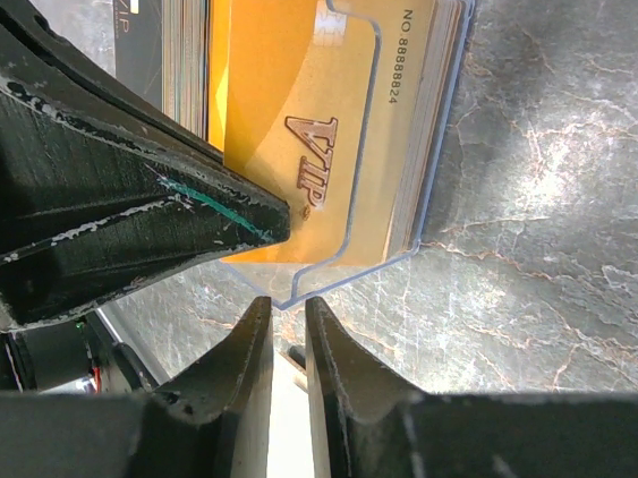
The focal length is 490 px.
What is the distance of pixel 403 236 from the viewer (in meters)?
0.171

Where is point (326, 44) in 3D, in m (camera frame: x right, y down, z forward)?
(0.002, -0.055, 0.140)

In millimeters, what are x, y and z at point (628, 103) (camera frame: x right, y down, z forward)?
(78, -34, 127)

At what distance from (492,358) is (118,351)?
0.356 m

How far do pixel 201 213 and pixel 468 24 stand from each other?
98 millimetres

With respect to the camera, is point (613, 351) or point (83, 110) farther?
point (613, 351)

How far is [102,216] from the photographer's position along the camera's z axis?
12.1 cm

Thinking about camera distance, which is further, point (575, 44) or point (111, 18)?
point (111, 18)

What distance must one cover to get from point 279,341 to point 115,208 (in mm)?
150

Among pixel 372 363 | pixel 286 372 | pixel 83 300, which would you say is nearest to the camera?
pixel 372 363

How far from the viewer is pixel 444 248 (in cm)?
17.4

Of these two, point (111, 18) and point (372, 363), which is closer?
point (372, 363)

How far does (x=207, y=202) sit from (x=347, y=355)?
0.061m

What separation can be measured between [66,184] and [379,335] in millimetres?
135

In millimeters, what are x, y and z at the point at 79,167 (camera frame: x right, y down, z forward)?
(-58, -17, 115)

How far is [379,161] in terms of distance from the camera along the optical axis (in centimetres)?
15.6

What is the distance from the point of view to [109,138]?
10.9cm

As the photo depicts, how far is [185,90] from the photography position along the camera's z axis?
0.239m

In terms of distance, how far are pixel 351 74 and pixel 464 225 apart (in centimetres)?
6.3

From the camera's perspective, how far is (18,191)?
115 millimetres

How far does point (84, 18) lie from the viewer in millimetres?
353

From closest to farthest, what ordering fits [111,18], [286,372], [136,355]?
1. [286,372]
2. [111,18]
3. [136,355]

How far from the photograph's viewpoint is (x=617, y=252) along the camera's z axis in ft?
0.444
